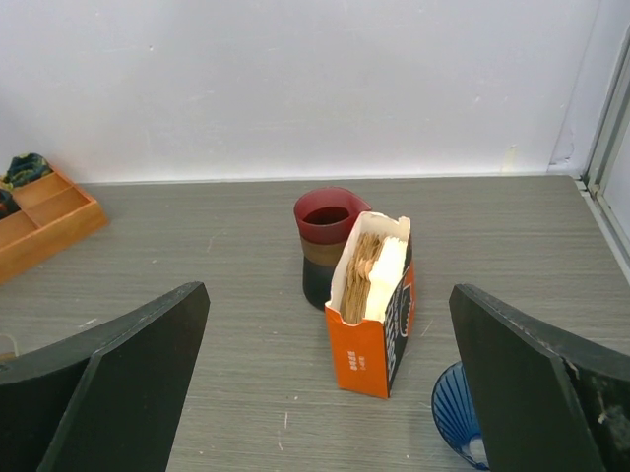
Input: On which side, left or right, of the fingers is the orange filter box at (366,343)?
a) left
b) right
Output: b
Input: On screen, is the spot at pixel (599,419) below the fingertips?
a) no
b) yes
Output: b
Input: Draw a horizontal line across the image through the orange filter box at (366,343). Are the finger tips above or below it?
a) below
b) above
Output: b
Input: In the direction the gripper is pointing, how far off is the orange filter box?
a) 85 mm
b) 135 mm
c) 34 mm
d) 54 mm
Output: a
